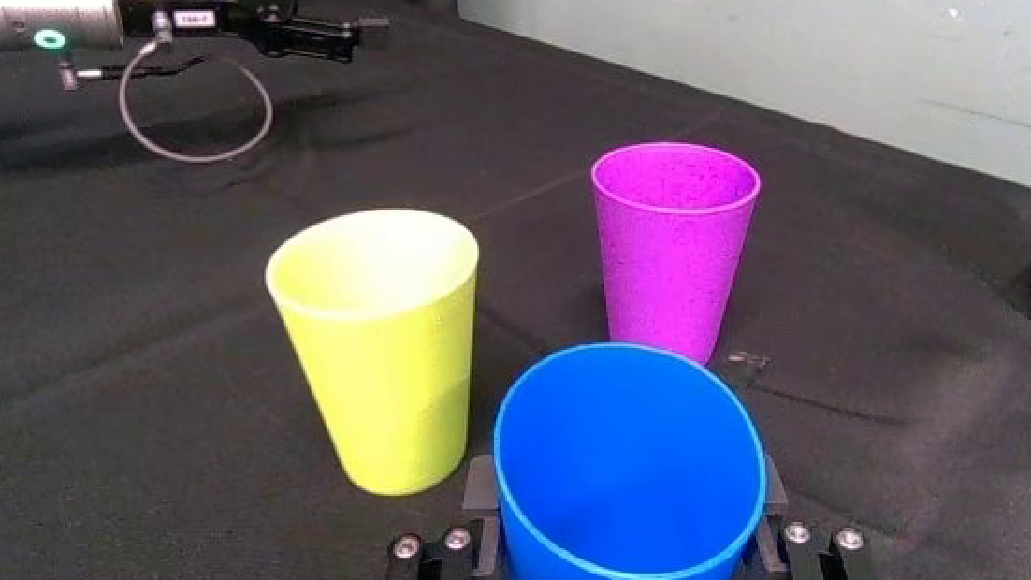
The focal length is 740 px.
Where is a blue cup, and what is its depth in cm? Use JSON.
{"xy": [631, 464], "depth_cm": 18.9}
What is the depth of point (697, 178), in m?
0.311
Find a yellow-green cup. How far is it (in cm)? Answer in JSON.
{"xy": [373, 287], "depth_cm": 25.7}
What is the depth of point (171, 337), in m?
0.324
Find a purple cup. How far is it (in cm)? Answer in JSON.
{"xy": [693, 225], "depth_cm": 25.5}
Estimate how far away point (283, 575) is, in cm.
22.2
